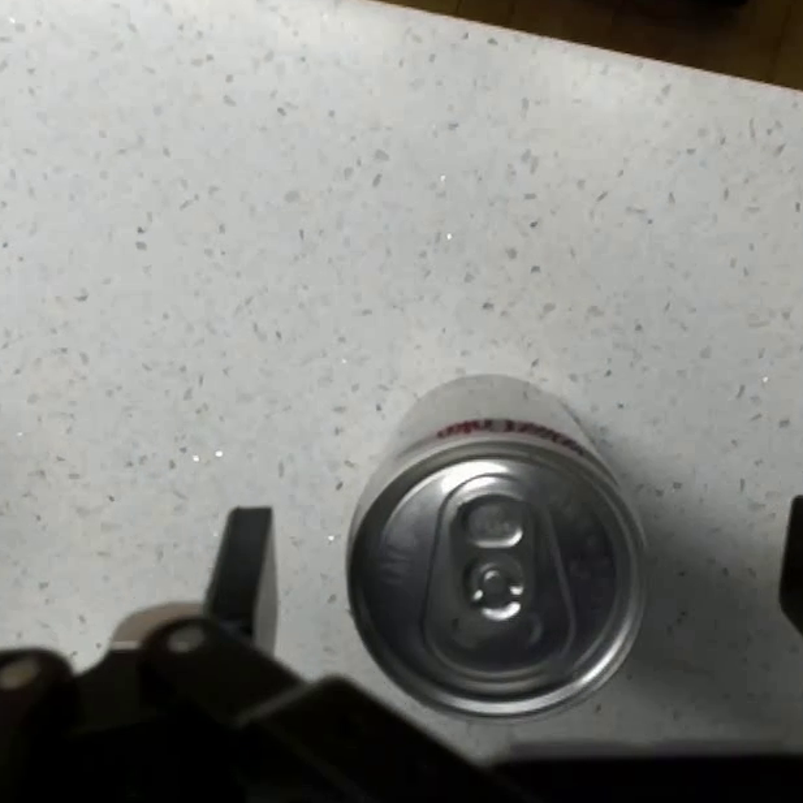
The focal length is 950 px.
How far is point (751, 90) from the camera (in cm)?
25.2
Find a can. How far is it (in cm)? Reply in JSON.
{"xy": [496, 542], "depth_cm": 17.1}
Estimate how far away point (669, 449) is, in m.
0.269
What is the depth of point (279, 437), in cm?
28.2
